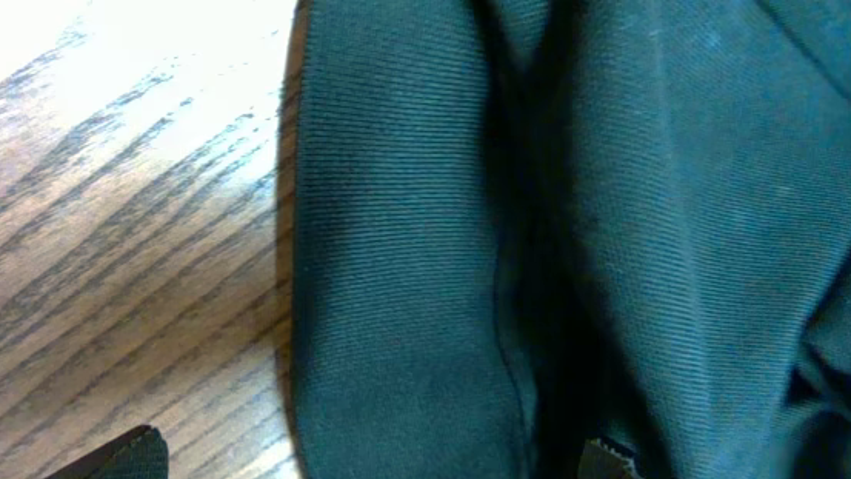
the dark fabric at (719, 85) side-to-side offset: right by 8.1 cm
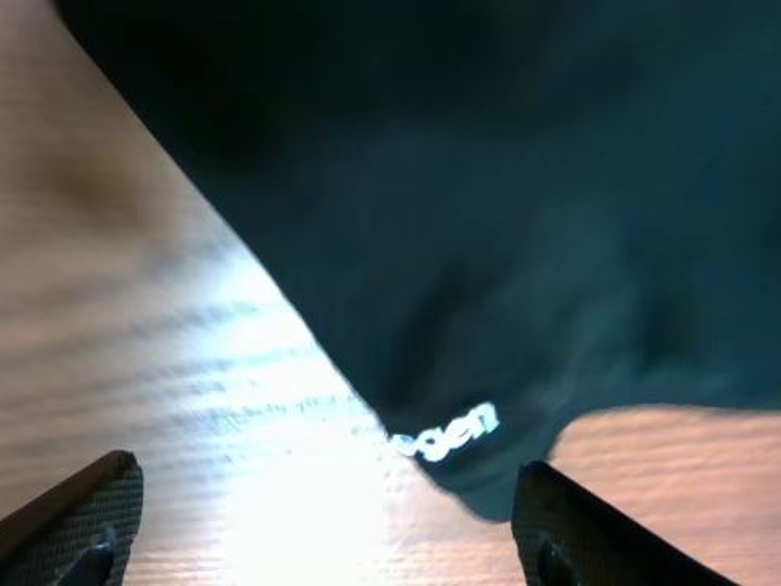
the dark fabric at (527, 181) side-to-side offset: right by 4.8 cm
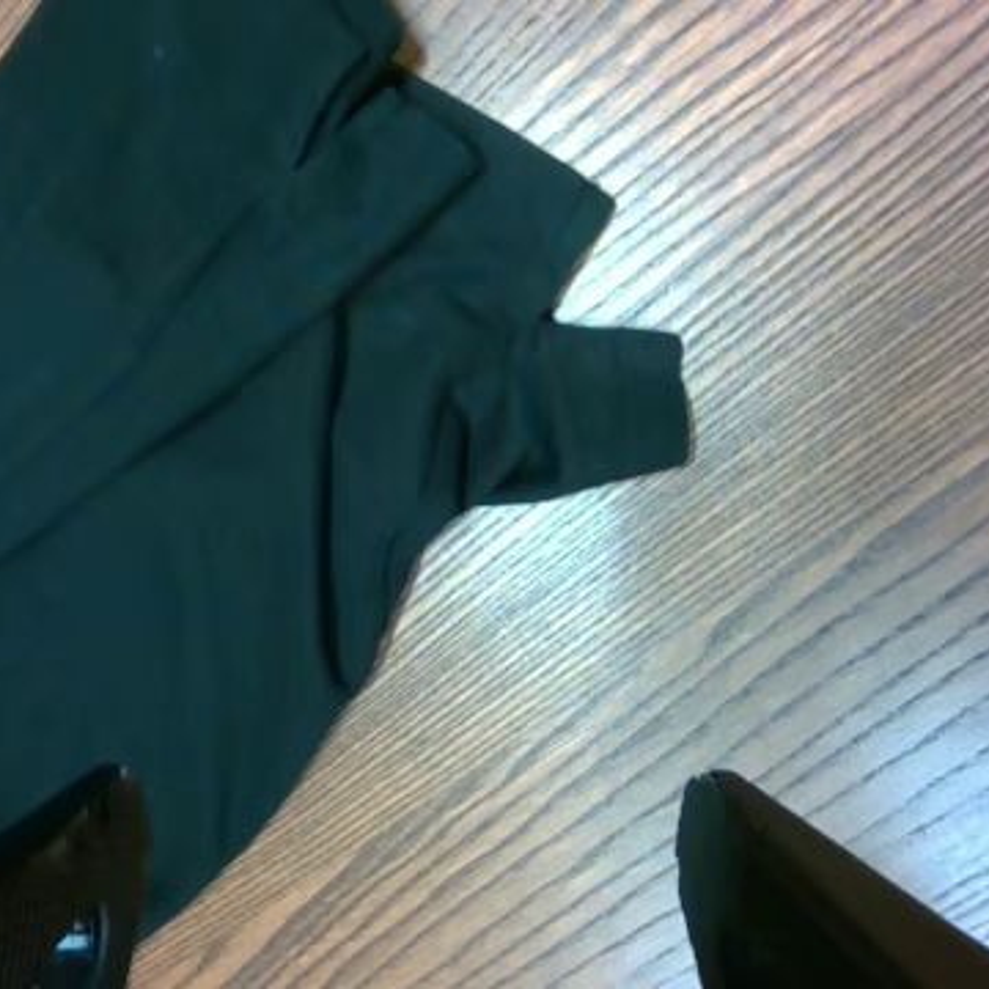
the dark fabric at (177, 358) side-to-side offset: left by 8.4 cm
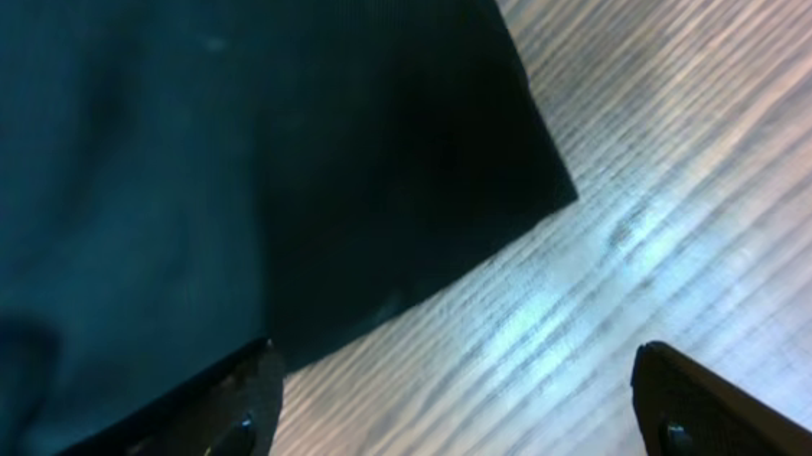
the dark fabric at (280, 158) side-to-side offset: left by 4.9 cm
